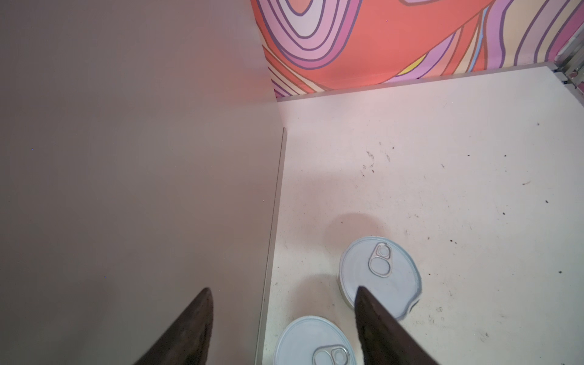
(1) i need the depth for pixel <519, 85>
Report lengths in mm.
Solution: 344 millimetres
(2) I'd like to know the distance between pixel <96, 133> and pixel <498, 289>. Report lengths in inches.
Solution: 14.4 inches
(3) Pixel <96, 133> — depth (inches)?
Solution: 3.0 inches
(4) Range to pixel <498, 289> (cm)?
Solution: 22.5 centimetres
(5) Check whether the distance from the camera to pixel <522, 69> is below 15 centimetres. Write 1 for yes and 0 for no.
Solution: 0
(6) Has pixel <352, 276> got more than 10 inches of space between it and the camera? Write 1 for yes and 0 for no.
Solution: 0
